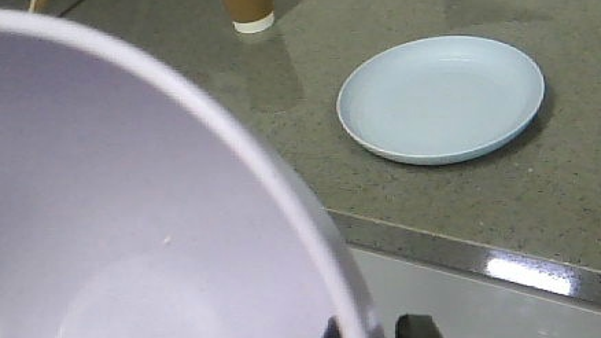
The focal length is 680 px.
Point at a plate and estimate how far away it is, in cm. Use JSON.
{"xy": [439, 99], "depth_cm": 76.6}
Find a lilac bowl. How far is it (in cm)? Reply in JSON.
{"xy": [111, 301], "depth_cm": 16.0}
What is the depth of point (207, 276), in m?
0.154
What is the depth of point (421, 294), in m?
0.705
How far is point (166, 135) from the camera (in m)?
0.135
